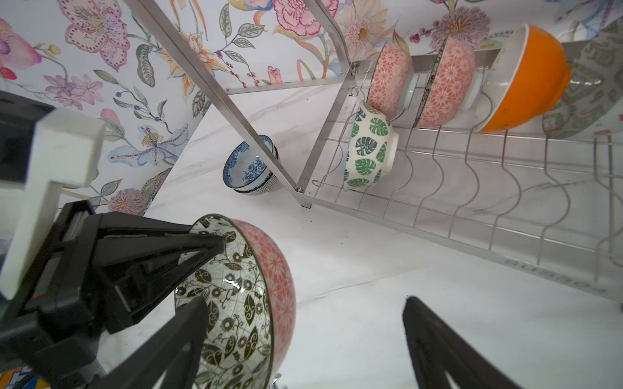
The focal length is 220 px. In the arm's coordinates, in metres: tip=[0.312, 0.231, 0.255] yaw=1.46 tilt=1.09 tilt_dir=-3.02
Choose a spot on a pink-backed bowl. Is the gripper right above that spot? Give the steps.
Pink-backed bowl: pixel (394, 65)
Spot straight below the gripper: (379, 329)
Offset right in the picture ~ 0.086 m
Offset up in the picture ~ 0.282 m
Picture right, in the arm's axes = (cos(yaw), sin(yaw)) = (cos(1.46), sin(1.46)) = (0.111, 0.994)
Picture up, in the arm's axes = (-sin(yaw), cos(yaw)) = (-0.994, 0.111)
Move = offset right * picture right + offset up * picture up = 0.086 * (0.111, 0.994) + 0.282 * (-0.994, 0.111) = (-0.271, 0.117) m
New position = tip + move = (0.312, 0.231) + (-0.271, 0.117) = (0.041, 0.348) m
Length of the move = sqrt((-0.271)**2 + 0.117**2) = 0.295 m
Lined up (within 0.02 m)? 0.295 >= 0.02, so no
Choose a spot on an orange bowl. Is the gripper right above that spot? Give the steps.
Orange bowl: pixel (529, 76)
Spot straight below the gripper: (379, 329)
Offset right in the picture ~ 0.199 m
Offset up in the picture ~ 0.201 m
Picture right, in the arm's axes = (cos(yaw), sin(yaw)) = (cos(1.46), sin(1.46)) = (0.111, 0.994)
Picture up, in the arm's axes = (-sin(yaw), cos(yaw)) = (-0.994, 0.111)
Move = offset right * picture right + offset up * picture up = 0.199 * (0.111, 0.994) + 0.201 * (-0.994, 0.111) = (-0.178, 0.220) m
New position = tip + move = (0.312, 0.231) + (-0.178, 0.220) = (0.134, 0.451) m
Length of the move = sqrt((-0.178)**2 + 0.220**2) = 0.283 m
Lined up (within 0.02 m)? 0.283 >= 0.02, so no
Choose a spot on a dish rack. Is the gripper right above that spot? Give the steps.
Dish rack: pixel (513, 196)
Spot straight below the gripper: (379, 329)
Offset right in the picture ~ 0.194 m
Offset up in the picture ~ 0.137 m
Picture right, in the arm's axes = (cos(yaw), sin(yaw)) = (cos(1.46), sin(1.46)) = (0.111, 0.994)
Picture up, in the arm's axes = (-sin(yaw), cos(yaw)) = (-0.994, 0.111)
Move = offset right * picture right + offset up * picture up = 0.194 * (0.111, 0.994) + 0.137 * (-0.994, 0.111) = (-0.115, 0.208) m
New position = tip + move = (0.312, 0.231) + (-0.115, 0.208) = (0.197, 0.439) m
Length of the move = sqrt((-0.115)**2 + 0.208**2) = 0.238 m
Lined up (within 0.02 m)? 0.238 >= 0.02, so no
